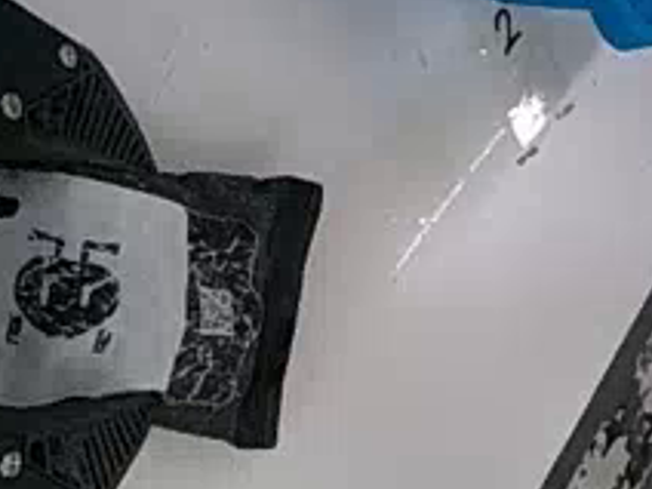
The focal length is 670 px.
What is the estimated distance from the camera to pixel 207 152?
0.202 metres

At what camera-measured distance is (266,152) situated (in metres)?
0.213

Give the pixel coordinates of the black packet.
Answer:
(238, 309)

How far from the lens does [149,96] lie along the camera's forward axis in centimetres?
19.2

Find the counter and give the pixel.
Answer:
(370,422)

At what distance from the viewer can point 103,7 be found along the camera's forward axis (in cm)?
18.3
